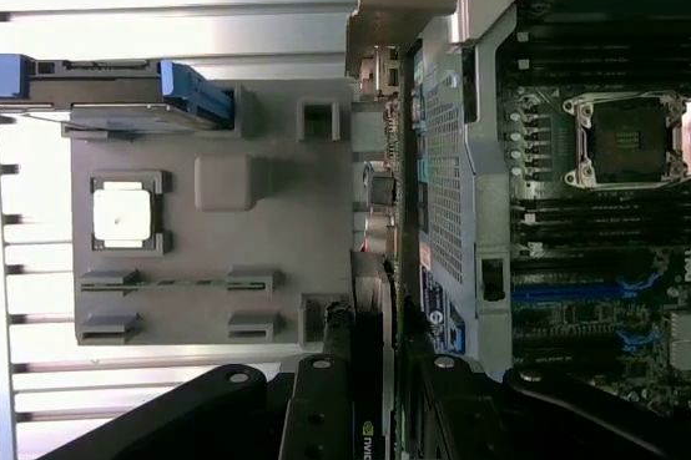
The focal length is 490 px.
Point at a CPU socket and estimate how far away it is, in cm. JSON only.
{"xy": [626, 131], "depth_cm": 37.7}
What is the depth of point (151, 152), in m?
0.379
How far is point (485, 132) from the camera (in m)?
0.240
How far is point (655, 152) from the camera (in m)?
0.378
